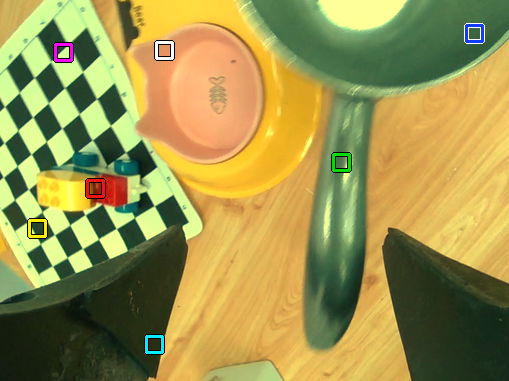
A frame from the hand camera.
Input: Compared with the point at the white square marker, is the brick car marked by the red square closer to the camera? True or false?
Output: False.
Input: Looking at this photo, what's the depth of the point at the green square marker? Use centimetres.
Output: 9.5 cm.
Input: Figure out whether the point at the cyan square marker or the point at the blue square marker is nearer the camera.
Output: The point at the blue square marker.
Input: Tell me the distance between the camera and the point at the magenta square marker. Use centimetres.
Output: 44.7 cm.
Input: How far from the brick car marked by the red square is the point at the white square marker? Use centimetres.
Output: 16.9 cm.
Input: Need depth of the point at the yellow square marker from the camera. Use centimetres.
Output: 52.9 cm.
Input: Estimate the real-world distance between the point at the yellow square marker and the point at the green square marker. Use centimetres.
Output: 55.5 cm.
